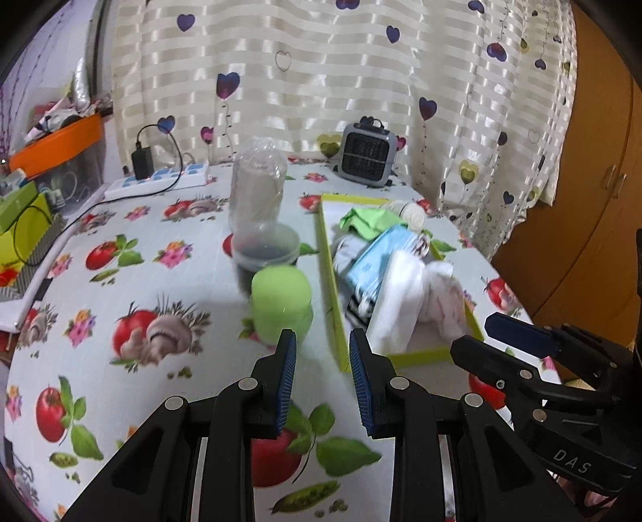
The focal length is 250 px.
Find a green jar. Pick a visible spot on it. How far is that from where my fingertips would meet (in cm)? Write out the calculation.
Where the fingertips would meet: pixel (320, 337), depth: about 13.1 cm
Green jar: pixel (281, 301), depth: about 18.9 cm
Ahead = object depth - fingertip depth = 18.9 - 13.1 = 5.8 cm
Right of the fingertips: about -3.0 cm
Down from the fingertips: about -1.2 cm
Distance = sqrt(ahead^2 + right^2 + down^2) = sqrt(5.8^2 + (-3.0)^2 + (-1.2)^2) = 6.6 cm
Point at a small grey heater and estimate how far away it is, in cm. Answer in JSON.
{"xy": [367, 155], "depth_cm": 48.0}
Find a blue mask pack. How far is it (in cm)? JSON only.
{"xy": [371, 261], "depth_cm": 23.2}
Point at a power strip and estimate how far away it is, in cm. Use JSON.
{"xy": [161, 181], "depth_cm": 41.3}
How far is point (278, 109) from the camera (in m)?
0.48
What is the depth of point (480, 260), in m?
0.37
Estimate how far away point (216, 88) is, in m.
0.40
